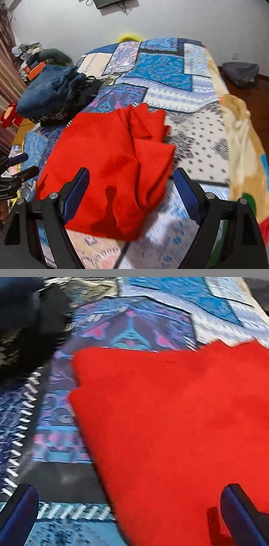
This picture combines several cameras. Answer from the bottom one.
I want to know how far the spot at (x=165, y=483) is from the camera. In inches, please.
6.0 in
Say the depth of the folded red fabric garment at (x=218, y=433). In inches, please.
6.8 in
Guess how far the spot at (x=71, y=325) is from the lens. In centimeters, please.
33.8 cm
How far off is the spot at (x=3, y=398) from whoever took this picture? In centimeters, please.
26.4 cm
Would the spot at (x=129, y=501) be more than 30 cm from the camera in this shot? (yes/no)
no
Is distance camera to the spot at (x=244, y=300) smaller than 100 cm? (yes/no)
yes
